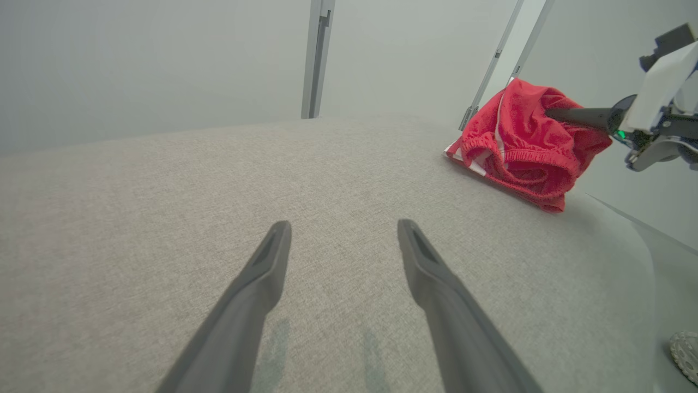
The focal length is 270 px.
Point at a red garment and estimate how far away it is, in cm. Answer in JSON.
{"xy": [534, 156], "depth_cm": 29.1}
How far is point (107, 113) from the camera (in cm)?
45.8
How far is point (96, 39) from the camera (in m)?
0.393
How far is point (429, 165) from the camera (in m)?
0.337
